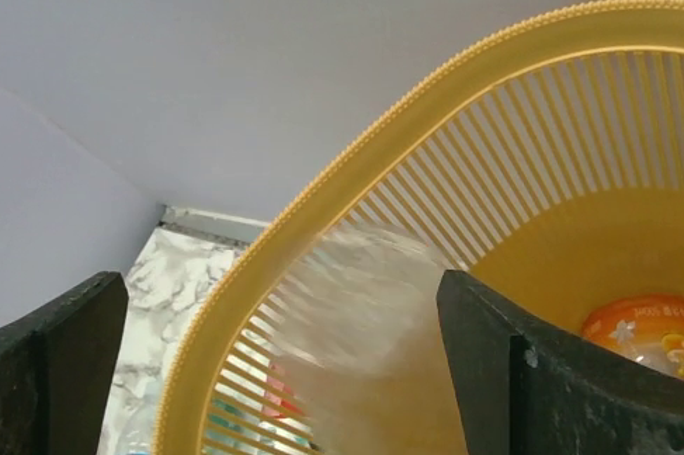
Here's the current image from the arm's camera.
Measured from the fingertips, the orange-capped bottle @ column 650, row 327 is 246 mm away.
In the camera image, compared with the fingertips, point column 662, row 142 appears higher.
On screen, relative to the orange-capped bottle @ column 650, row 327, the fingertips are higher.
